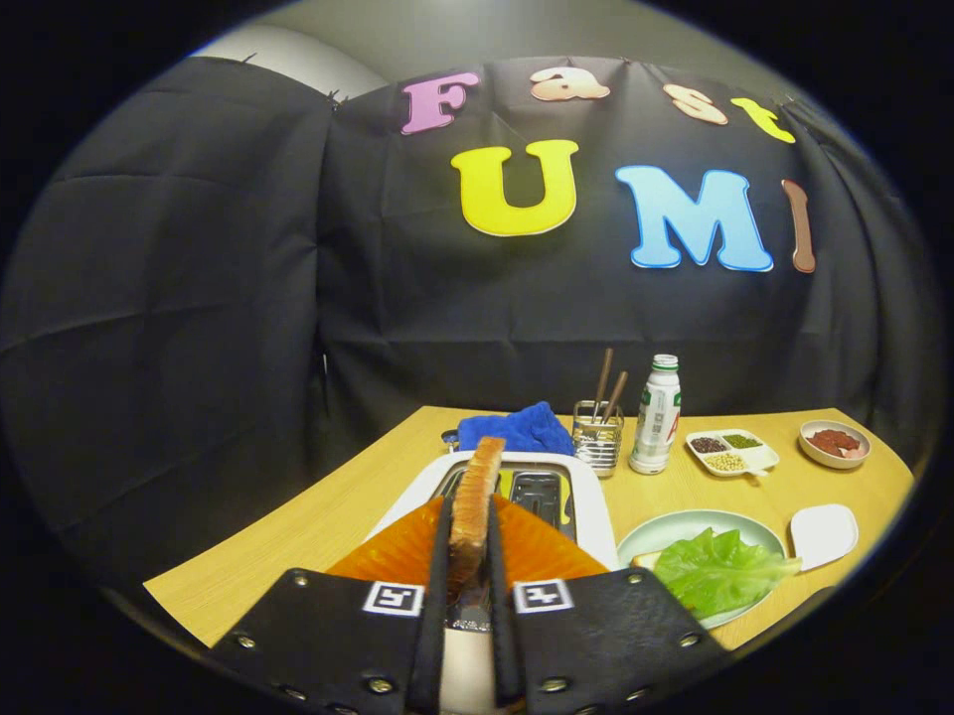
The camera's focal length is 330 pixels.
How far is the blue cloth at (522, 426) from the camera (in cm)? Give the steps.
Physical span ≈ 16.9 cm
Edges: (459, 423), (565, 429)
Apparent span = √((565 - 459)² + (429 - 423)²) = 106 px
Depth = focal length × physical span / apparent span = 330 × 16.9 / 106 = 52.6 cm
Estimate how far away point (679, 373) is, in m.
0.620
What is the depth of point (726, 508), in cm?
30.1
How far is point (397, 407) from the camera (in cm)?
85.5
